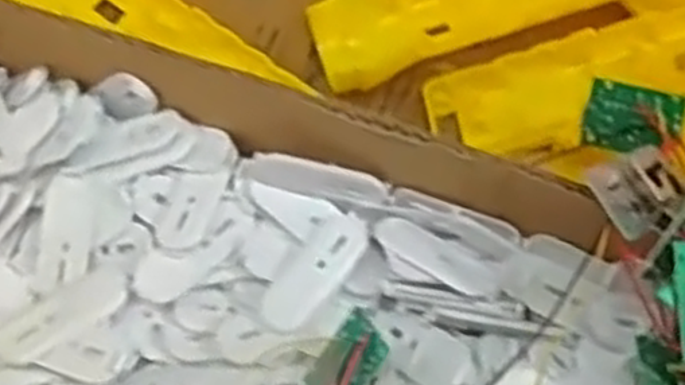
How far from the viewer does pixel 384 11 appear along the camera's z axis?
44.5cm

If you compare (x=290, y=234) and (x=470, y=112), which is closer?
(x=290, y=234)

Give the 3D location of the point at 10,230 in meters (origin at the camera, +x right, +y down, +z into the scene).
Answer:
(-0.125, 0.014, 0.384)

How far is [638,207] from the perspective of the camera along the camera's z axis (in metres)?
0.314

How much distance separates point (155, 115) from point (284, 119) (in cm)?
6.1

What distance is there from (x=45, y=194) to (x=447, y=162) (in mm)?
157

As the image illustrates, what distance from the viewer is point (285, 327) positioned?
0.360 meters

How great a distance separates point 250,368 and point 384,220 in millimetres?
72

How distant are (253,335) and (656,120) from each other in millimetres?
165

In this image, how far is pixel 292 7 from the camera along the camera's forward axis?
1.524 ft

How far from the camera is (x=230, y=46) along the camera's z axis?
0.442 metres

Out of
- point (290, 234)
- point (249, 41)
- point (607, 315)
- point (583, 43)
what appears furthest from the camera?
point (249, 41)

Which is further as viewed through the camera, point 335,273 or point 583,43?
point 583,43

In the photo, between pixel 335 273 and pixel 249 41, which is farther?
pixel 249 41

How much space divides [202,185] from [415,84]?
117mm

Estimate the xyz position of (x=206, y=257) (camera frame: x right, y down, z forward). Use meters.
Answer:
(-0.050, 0.024, 0.370)

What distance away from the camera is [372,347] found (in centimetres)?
33.9

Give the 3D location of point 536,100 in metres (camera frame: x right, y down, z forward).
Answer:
(0.083, -0.039, 0.415)

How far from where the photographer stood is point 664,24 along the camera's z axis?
409 millimetres

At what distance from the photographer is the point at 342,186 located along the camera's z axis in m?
0.369

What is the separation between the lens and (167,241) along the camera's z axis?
370mm

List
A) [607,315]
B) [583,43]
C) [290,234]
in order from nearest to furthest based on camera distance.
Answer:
[607,315] → [290,234] → [583,43]

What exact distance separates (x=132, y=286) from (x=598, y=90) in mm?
185
